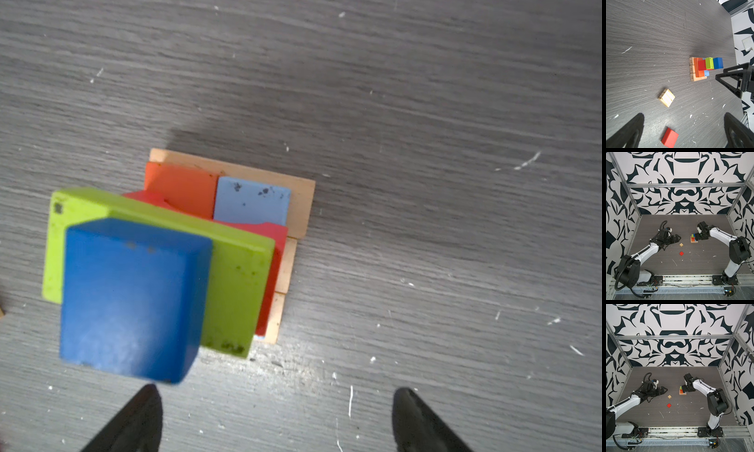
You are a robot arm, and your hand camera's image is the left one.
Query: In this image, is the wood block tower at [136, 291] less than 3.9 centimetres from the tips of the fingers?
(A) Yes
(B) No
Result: (B)
